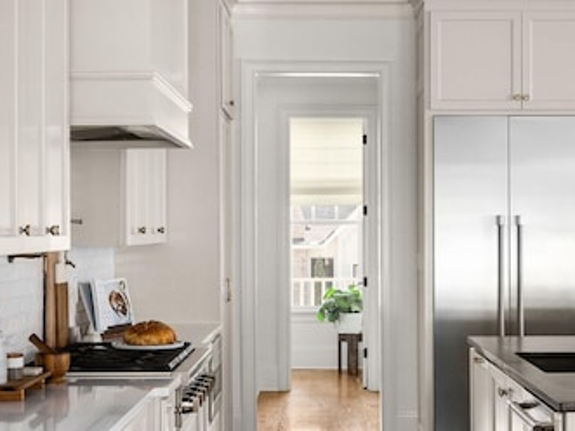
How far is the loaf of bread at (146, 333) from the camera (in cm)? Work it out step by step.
Edges: (122, 334), (176, 334)
Physical size ≈ 21.9 cm
Apparent size = 176 - 122 = 54 px
Focal length ≈ 1080 px
Distance from the camera = focal length · physical size / apparent size = 1080 · 21.9 / 54 = 438.0 cm
